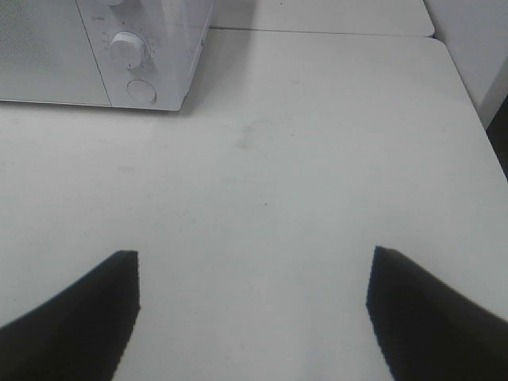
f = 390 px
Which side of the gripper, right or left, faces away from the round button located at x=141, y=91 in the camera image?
right
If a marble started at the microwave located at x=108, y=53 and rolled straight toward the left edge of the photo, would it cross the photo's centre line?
no
